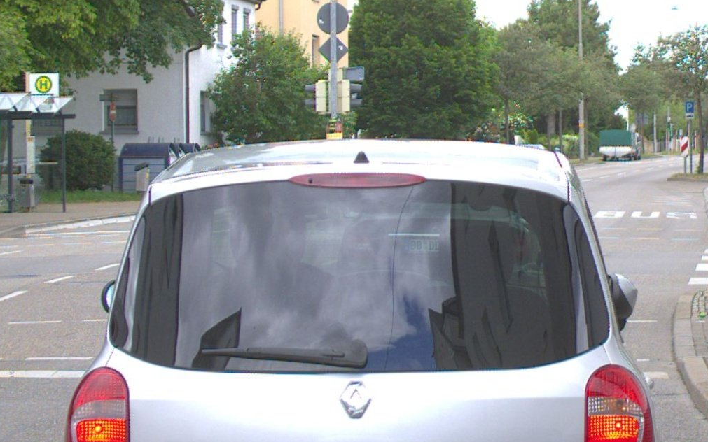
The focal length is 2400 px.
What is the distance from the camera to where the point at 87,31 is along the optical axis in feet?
210

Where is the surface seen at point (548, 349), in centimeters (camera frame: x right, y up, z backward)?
(48, -32, -596)

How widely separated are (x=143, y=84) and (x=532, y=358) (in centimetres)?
7353

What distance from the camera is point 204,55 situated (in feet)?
257

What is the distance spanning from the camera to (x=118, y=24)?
67017 mm

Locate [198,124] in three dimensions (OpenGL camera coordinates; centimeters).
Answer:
(-507, 311, -7852)

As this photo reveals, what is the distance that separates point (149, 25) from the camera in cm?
6854

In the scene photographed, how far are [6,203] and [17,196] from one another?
0.96ft

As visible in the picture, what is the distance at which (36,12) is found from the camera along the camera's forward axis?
2011 inches

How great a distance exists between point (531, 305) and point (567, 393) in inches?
11.7

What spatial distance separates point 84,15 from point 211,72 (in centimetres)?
1794

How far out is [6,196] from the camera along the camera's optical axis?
5313cm

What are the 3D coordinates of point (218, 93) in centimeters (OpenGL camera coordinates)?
(-449, 422, -7969)

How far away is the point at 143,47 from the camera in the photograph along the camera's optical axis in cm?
7877

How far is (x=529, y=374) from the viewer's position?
598cm

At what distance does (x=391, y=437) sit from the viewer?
584cm
